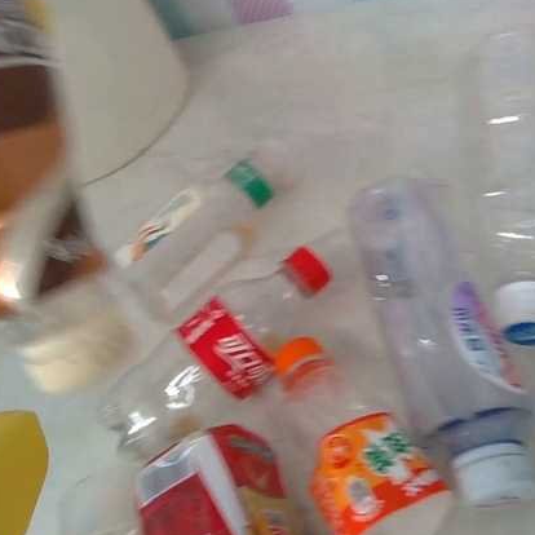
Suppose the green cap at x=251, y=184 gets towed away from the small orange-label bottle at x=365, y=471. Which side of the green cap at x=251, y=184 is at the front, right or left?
Left.
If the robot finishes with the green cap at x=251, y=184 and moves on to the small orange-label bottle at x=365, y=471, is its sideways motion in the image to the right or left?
Right.
